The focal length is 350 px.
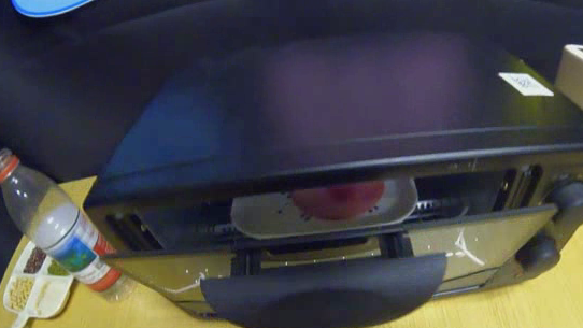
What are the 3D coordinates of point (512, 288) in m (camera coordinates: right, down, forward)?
(0.198, 0.128, 0.248)

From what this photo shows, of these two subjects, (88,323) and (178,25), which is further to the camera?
(178,25)

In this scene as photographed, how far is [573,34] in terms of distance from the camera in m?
0.552

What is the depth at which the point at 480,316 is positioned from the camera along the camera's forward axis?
0.765 feet

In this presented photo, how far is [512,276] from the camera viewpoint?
0.229m

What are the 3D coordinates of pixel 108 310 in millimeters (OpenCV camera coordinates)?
(-210, 169, 306)

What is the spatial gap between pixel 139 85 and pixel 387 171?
0.615 meters

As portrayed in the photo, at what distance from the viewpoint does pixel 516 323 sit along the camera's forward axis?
8.49 inches

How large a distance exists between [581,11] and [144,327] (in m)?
1.025

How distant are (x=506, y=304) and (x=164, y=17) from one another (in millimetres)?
689

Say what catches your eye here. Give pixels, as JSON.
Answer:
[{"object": "small white divided dish", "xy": [36, 288]}, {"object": "black toaster oven", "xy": [347, 133]}, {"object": "pale plate", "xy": [272, 211]}, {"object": "plastic water bottle", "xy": [58, 225]}]

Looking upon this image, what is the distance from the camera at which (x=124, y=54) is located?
579 millimetres

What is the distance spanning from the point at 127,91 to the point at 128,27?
5.96 inches

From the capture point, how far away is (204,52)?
23.53 inches

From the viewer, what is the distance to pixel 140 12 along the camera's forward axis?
0.529 metres

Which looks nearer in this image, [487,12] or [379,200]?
[379,200]

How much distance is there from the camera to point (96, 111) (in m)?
0.645

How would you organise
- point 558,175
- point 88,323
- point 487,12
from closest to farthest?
point 558,175 → point 88,323 → point 487,12
